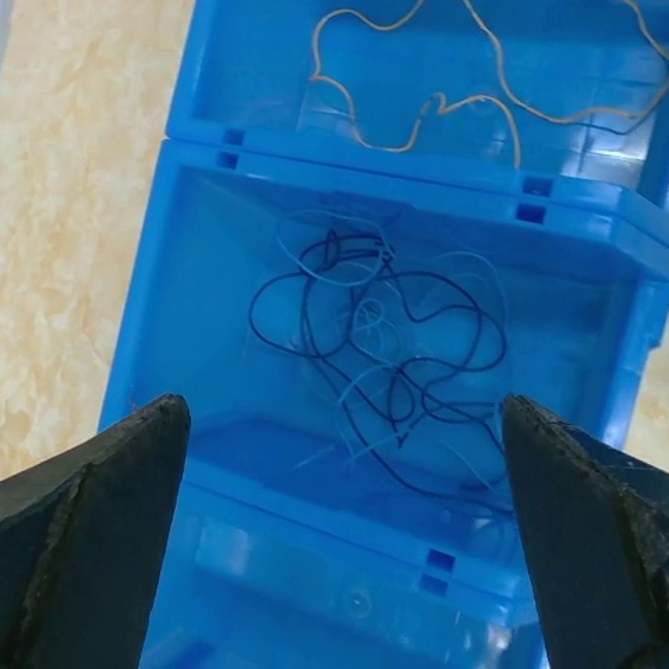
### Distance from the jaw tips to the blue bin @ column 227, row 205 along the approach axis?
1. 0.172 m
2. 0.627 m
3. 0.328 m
1. 0.172 m

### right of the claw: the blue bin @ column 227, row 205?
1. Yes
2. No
2. No

